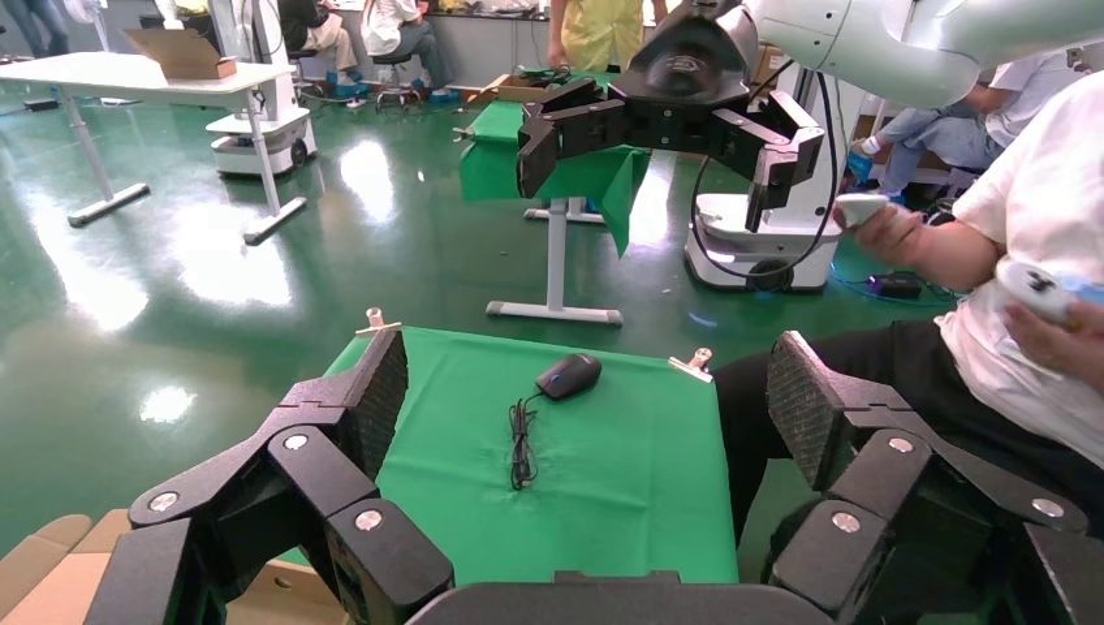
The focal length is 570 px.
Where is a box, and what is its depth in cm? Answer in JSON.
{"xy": [185, 55], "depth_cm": 232.5}
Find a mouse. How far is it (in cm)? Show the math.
Location: (573, 374)
Opposite edges: (540, 390), (600, 360)
Span in the image = √((600 − 540)² + (390 − 360)²) = 67 px
Physical span ≈ 10.0 cm
Distance from the camera = focal length × physical span ÷ span in the image = 570 × 10.0 ÷ 67 = 85.1 cm
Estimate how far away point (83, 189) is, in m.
3.034
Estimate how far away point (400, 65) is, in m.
4.834
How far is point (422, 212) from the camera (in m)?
3.010
